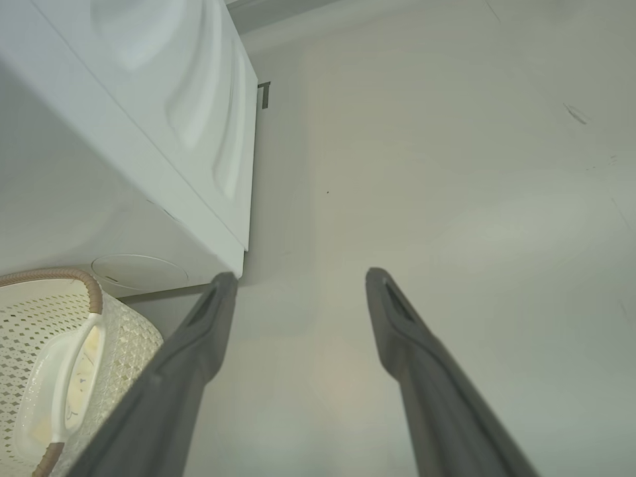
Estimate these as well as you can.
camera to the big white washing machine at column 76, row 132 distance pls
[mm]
approx. 209 mm

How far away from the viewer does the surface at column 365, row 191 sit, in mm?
approx. 464 mm

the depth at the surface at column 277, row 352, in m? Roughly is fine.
approx. 0.39 m

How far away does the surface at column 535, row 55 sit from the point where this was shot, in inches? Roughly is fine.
approx. 20 in

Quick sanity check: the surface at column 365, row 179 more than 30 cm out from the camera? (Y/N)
Y

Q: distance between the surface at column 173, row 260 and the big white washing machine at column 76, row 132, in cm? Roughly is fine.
approx. 18 cm

